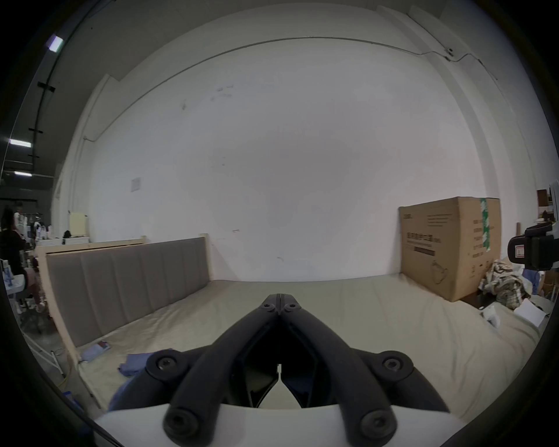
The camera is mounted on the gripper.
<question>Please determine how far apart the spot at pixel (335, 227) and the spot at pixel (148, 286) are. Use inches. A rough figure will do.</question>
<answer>~47 inches</answer>
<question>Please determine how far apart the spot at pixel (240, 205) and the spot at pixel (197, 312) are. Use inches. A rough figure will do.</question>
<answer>~32 inches</answer>
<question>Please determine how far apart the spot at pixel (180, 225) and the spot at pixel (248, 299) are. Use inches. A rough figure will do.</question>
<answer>~38 inches</answer>
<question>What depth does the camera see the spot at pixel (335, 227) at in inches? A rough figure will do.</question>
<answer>~44 inches</answer>
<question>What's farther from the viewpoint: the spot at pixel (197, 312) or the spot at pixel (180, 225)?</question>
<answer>The spot at pixel (180, 225)</answer>
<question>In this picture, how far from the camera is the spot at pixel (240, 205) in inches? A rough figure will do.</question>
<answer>~49 inches</answer>
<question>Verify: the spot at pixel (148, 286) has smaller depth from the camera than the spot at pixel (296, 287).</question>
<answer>Yes</answer>
